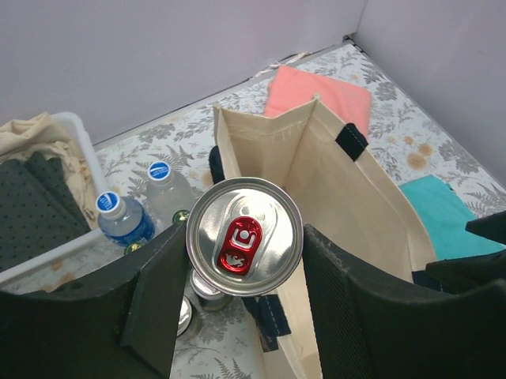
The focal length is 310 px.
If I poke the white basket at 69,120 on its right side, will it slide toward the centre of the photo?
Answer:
No
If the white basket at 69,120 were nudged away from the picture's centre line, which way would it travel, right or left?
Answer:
Left
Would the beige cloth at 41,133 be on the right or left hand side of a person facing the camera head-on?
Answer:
Right
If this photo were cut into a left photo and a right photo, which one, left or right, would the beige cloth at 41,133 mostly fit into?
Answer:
Left
